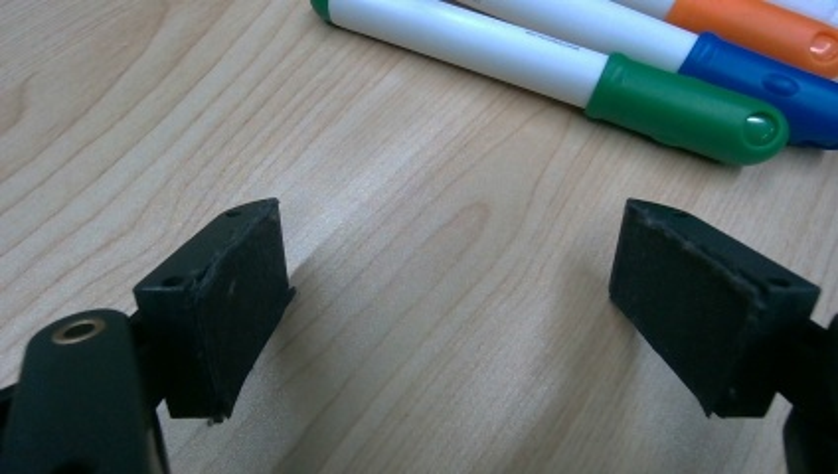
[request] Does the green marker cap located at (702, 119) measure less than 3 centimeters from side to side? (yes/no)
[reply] yes
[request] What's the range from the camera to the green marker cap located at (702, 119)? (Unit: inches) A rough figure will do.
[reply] 4 inches
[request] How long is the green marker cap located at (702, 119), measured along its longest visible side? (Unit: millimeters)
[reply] 47 millimeters
